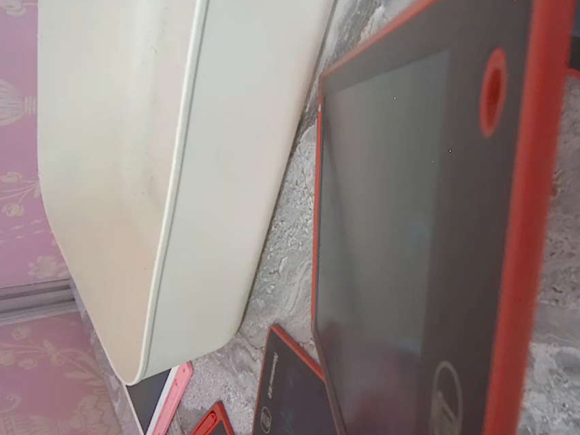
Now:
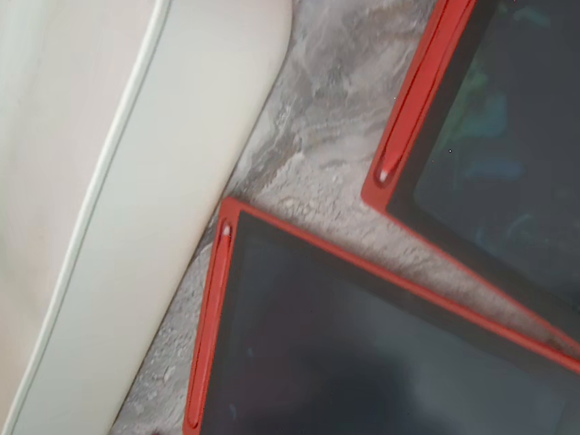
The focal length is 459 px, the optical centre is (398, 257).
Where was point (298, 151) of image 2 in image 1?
[379, 5]
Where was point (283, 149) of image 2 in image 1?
[365, 9]
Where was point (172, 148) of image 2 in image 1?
[260, 4]
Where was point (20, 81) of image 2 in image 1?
[154, 32]
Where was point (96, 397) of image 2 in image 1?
[223, 283]
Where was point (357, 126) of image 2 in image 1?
out of view
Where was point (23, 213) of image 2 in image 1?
[164, 149]
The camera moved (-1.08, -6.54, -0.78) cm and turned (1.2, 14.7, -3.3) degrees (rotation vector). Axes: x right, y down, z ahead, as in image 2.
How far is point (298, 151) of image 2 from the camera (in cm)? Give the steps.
Same point in image 1: (379, 5)
Lens distortion: small, but non-square pixels can throw off triangulation
Estimated depth ≈ 23.0 cm
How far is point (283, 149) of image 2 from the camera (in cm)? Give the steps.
Same point in image 1: (365, 9)
Lens distortion: small, but non-square pixels can throw off triangulation
Estimated depth ≈ 23.4 cm
